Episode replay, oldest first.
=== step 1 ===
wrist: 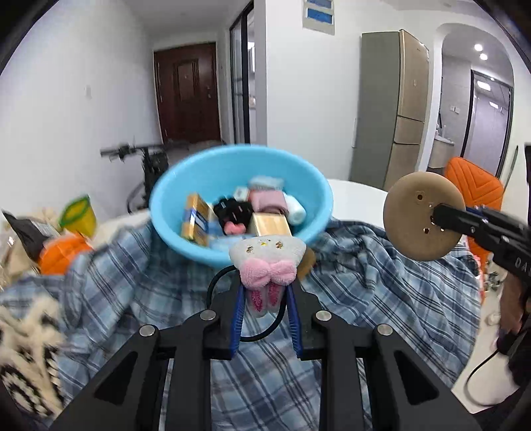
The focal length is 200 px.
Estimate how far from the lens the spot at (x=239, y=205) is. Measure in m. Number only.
0.329
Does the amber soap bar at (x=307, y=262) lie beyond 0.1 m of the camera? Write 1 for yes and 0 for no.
1
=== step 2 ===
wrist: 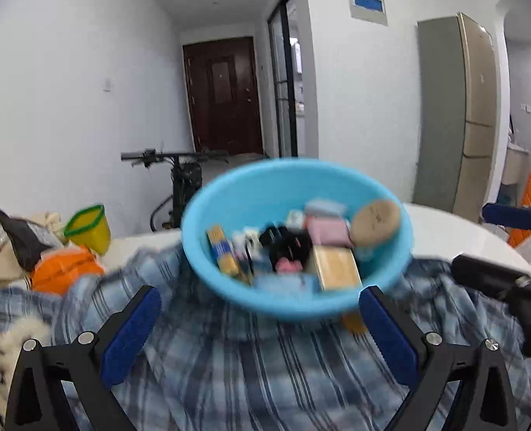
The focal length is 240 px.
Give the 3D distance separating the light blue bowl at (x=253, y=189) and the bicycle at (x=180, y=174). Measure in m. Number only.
0.678
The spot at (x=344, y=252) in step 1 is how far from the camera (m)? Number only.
0.328
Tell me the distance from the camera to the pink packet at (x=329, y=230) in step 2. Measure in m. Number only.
0.326
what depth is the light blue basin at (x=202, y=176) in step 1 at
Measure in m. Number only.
0.410
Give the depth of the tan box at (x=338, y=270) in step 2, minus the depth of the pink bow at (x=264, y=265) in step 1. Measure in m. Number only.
0.167
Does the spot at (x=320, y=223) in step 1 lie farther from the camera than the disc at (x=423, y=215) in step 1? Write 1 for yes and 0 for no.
1
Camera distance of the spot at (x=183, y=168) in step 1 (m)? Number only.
0.374
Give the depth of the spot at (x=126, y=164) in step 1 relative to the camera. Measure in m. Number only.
1.477
